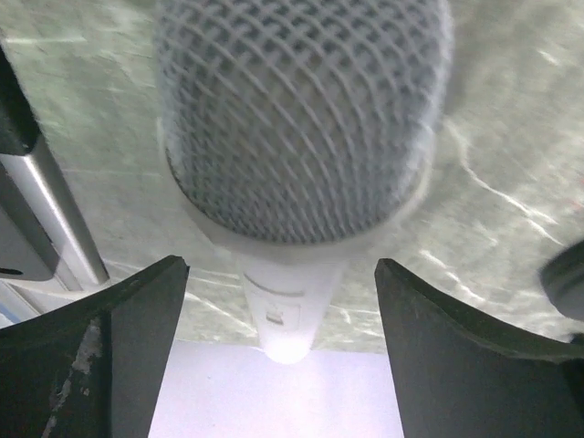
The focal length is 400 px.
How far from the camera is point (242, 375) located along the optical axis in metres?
0.35

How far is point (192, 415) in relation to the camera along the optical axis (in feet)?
1.08

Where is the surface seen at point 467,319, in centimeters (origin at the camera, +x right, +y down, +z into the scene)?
(3.9, 2.2, 8.7)

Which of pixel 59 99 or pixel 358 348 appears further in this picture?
pixel 358 348

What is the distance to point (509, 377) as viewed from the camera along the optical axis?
0.06 meters

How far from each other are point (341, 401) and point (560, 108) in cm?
32.2

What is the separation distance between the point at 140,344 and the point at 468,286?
16.6 cm

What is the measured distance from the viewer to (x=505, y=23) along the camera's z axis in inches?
3.18

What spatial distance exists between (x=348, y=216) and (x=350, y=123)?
0.95 inches

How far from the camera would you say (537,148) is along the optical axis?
114 mm

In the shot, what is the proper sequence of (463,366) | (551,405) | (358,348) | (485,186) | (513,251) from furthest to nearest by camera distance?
(358,348), (513,251), (485,186), (463,366), (551,405)

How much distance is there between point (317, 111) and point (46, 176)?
0.10 metres

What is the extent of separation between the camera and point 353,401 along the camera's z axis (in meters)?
0.36

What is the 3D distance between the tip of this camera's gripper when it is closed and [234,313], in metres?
0.11

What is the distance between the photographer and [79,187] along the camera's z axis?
133mm

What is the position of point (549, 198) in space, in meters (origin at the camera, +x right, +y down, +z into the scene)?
(0.089, -0.007, 0.135)

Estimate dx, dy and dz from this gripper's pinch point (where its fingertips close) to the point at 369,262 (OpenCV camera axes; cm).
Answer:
(4.1, 0.2, 3.2)

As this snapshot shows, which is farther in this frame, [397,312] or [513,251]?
[513,251]

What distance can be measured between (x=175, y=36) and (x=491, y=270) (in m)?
0.17

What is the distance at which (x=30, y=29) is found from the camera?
8.3cm

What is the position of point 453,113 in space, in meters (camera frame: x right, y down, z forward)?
(0.042, -0.027, 0.102)

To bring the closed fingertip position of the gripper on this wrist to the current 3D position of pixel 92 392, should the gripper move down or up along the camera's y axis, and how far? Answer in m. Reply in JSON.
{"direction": "down", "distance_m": 0.019}

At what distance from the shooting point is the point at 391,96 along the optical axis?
7.4cm

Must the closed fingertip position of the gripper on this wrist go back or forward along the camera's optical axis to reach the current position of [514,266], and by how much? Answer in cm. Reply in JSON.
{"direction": "forward", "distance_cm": 3.5}

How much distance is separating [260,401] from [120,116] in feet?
1.00

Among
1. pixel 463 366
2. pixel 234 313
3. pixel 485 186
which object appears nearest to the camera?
pixel 463 366
